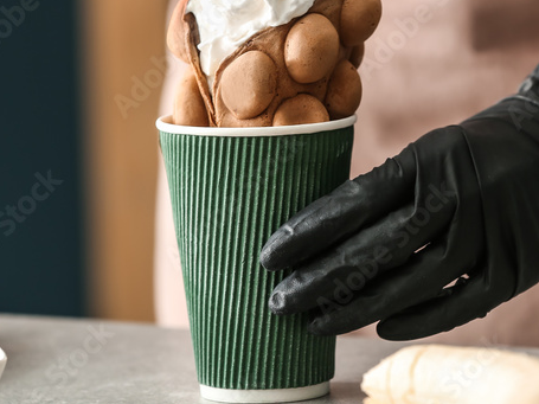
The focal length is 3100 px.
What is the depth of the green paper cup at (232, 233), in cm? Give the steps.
Edges: (257, 126), (257, 402)
Physical size ≈ 12.1 cm
Size in the image = 402 − 126 = 276 px
Depth = focal length × physical size / size in the image = 3100 × 12.1 / 276 = 135.9 cm
